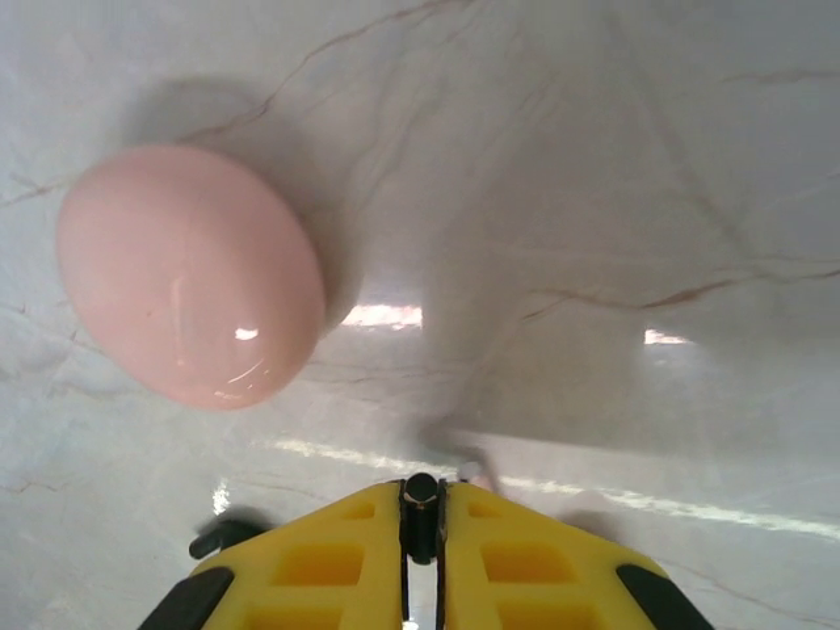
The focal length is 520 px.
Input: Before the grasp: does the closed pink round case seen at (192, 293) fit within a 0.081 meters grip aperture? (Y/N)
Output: Y
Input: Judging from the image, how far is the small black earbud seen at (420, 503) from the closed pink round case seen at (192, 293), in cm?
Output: About 5.0 centimeters apart.
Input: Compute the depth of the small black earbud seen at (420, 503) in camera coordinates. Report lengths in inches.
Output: I'd estimate 3.3 inches.
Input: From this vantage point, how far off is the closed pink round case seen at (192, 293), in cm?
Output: Estimated at 8.2 centimeters.
